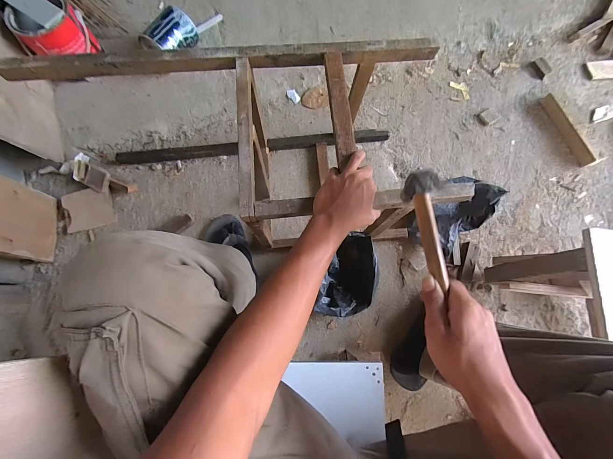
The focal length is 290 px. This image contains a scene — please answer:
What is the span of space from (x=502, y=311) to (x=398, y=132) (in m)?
0.56

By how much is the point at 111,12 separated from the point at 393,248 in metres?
1.07

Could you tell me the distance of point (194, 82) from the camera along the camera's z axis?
851 mm

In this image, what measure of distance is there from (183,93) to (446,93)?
78.9cm

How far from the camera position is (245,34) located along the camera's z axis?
898mm

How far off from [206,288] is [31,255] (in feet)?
2.26

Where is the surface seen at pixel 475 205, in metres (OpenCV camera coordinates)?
(0.433, -0.062, 0.742)

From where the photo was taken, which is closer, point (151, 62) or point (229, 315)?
point (229, 315)

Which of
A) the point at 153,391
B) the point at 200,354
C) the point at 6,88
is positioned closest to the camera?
the point at 153,391

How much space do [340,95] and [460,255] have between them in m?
0.53

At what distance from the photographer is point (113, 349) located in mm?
227

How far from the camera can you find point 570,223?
79.6 centimetres

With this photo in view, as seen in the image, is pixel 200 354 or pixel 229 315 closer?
pixel 200 354

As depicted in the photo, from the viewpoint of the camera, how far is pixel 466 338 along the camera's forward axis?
0.917 ft

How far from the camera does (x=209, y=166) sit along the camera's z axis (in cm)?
82.5

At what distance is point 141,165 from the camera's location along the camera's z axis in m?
0.82

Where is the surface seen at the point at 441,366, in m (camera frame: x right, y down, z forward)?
(0.136, 0.138, 0.291)

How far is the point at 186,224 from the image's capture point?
2.509 ft

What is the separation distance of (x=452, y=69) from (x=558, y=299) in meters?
0.73

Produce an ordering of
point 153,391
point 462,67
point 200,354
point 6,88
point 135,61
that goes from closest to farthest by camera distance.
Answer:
point 153,391 → point 200,354 → point 135,61 → point 6,88 → point 462,67

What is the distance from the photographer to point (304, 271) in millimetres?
340

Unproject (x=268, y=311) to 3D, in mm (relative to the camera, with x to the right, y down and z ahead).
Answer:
(-38, 83, 292)
